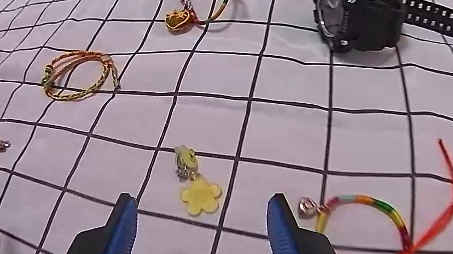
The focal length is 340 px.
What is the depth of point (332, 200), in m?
0.15
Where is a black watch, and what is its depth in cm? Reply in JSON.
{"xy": [356, 14], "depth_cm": 17.8}
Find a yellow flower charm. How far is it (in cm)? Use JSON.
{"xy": [201, 196], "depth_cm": 16.9}
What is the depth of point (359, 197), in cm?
15.0
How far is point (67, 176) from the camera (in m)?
0.19
